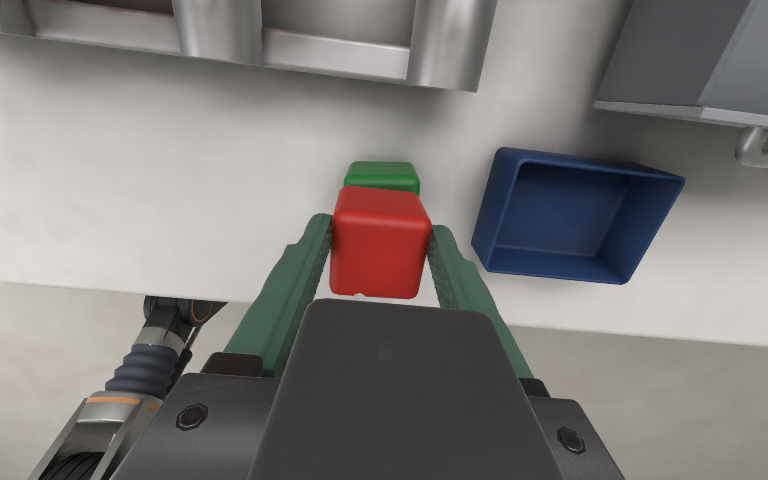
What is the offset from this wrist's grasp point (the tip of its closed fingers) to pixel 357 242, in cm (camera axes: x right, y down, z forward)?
(-1.2, 0.5, -1.4)

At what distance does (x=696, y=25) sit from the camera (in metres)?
0.144

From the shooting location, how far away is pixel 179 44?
16.5cm

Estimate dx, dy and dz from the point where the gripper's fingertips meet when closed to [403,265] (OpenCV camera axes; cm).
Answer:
(1.2, 1.8, -0.7)

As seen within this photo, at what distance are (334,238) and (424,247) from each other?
1.85 inches

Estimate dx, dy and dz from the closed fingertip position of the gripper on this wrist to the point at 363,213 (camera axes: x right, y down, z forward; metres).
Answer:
(-0.008, -0.009, -0.017)

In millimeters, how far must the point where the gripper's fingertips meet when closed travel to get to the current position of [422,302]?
160

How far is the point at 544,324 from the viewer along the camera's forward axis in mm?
322

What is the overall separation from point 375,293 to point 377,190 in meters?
0.063

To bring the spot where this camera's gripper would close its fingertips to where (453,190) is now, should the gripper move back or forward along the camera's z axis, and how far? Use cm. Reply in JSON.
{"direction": "forward", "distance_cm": 8.6}

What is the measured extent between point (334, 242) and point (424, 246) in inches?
1.84

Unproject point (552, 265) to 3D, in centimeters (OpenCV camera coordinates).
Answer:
(14.3, 2.2, 25.6)

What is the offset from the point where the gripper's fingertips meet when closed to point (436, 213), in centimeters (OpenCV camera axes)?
(4.8, -1.9, 9.5)

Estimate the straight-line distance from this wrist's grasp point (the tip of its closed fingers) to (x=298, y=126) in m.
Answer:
0.122

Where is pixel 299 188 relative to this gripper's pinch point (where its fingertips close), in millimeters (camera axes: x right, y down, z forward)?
(-69, -39, 84)

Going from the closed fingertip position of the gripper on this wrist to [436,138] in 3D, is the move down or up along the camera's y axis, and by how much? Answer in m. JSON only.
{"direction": "up", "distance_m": 0.075}

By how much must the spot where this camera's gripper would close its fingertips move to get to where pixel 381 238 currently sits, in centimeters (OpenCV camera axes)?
(0.1, 0.3, -1.5)

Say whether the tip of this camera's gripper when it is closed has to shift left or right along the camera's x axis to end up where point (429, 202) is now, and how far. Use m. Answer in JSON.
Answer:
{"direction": "right", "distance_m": 0.041}

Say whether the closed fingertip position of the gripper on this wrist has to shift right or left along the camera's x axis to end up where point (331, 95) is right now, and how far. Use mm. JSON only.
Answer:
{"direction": "left", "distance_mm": 37}

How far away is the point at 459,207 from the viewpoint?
26.2 centimetres
